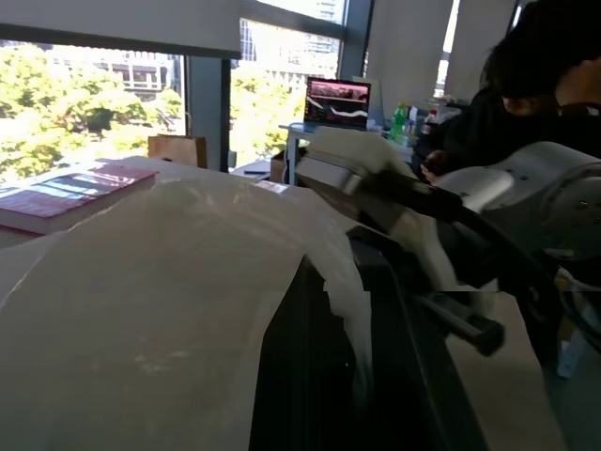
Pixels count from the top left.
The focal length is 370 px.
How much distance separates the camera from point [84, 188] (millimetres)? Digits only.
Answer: 581
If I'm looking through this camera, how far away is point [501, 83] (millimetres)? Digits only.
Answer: 883
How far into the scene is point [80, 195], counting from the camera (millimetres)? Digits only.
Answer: 554
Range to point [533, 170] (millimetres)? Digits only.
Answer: 226
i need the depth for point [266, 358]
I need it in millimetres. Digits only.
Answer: 61
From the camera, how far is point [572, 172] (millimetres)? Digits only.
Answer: 213
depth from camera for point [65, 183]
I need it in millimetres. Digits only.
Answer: 592
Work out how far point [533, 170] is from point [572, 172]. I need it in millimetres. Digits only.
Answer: 20
